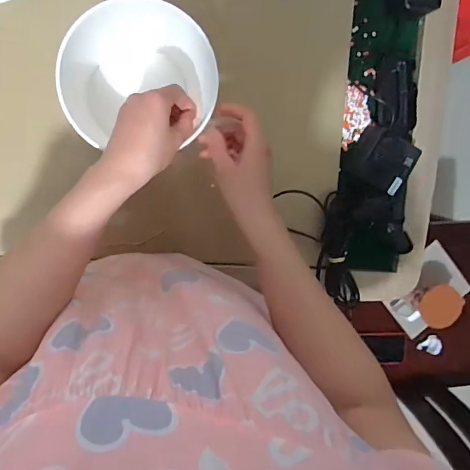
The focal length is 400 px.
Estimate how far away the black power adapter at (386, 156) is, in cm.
57.1
